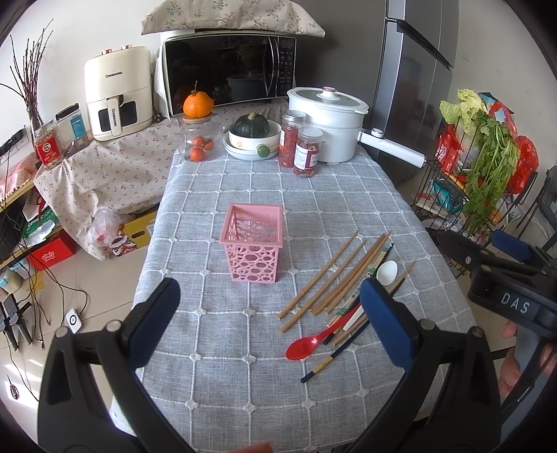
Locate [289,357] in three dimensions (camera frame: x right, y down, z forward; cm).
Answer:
(2.7, 18.1, 23.8)

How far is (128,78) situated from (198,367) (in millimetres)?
725

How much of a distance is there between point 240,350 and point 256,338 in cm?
2.7

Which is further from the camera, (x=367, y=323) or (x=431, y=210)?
(x=431, y=210)

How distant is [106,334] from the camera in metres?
0.055

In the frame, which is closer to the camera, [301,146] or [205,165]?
[301,146]

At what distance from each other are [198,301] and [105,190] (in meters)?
0.560

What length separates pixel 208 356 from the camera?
0.233 meters

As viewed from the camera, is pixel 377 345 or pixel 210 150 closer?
pixel 377 345

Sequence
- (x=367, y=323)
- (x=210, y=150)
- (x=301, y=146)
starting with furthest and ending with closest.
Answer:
(x=210, y=150), (x=301, y=146), (x=367, y=323)

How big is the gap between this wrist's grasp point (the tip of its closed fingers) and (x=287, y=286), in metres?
0.206

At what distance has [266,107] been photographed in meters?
0.743

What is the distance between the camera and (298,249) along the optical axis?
376 millimetres

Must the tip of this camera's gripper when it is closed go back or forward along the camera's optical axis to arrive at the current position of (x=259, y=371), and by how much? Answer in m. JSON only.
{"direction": "forward", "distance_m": 0.094}

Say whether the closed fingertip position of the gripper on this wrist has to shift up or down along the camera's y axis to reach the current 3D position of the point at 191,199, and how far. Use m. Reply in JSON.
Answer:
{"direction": "up", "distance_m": 0.079}

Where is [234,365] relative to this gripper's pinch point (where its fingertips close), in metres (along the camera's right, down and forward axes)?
(-0.044, 0.154, 0.096)

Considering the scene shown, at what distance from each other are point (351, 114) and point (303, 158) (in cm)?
17.6

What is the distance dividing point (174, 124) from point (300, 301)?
0.641 m

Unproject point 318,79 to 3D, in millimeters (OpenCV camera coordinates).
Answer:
(215, -606, 774)

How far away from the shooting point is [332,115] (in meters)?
0.471

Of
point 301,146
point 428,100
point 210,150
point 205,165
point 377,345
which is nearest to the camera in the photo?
point 377,345

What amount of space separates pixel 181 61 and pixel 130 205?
48.4 centimetres

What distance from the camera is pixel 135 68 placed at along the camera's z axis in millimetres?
428

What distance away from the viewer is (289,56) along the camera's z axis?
0.596 m

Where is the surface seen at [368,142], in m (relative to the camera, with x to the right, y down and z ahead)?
(0.283, -0.218, 0.533)

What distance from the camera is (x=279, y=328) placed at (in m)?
0.271

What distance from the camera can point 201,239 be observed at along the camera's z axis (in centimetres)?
38.3
